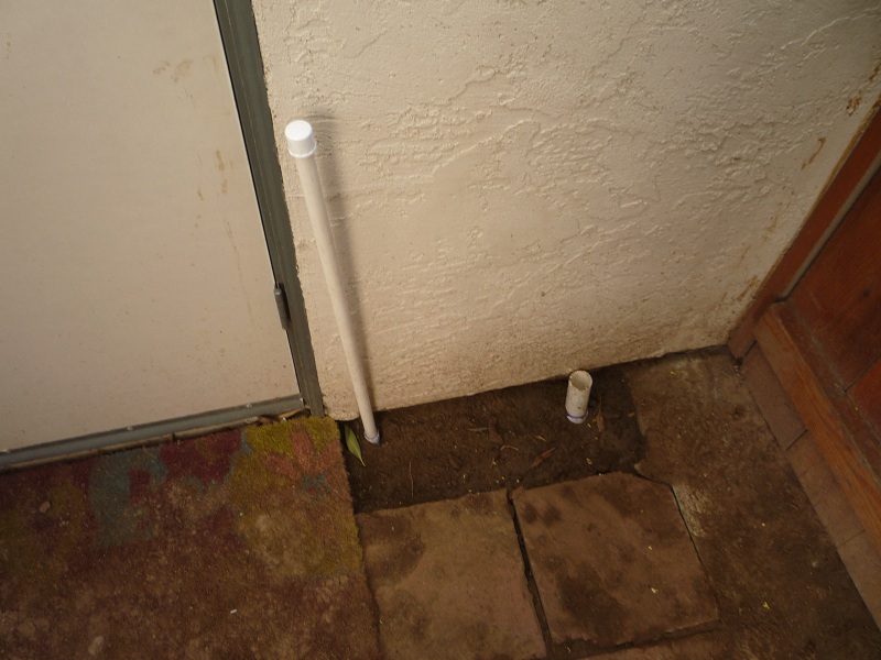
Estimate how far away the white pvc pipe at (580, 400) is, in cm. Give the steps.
Edges: (583, 370), (573, 423)
Real size ≈ 10.4 cm
Size in the image = √((583 − 573)² + (423 − 370)²) = 54 px
Focal length ≈ 760 px
Distance = focal length × real size ÷ size in the image = 760 × 10.4 ÷ 54 = 146.4 cm
